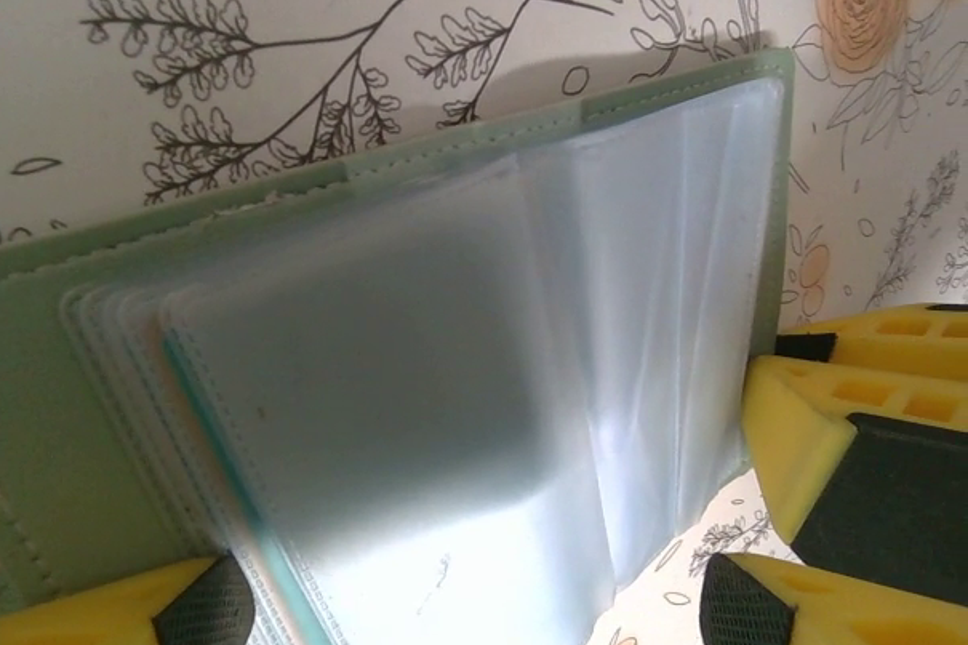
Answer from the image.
The camera sees the card holder at (24, 388) at a depth of 7.6 centimeters.
Measured against the claw, the card holder at (24, 388) lies left.
In the camera picture, the jaws need to travel toward the card holder at (24, 388) by going up.
